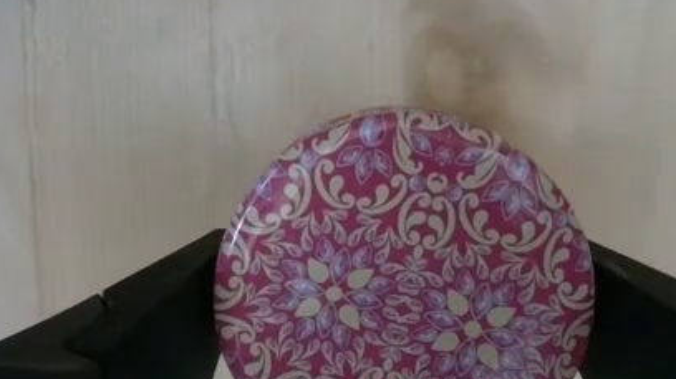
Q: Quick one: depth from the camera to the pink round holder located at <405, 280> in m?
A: 0.083 m
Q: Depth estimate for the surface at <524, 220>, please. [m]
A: 0.080 m
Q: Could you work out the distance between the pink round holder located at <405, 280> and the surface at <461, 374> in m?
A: 0.018 m
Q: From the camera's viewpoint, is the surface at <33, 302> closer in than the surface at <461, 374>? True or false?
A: false
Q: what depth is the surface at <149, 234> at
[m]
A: 0.135 m
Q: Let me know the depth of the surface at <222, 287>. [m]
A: 0.084 m
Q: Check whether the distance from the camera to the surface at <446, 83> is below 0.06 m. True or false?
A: false
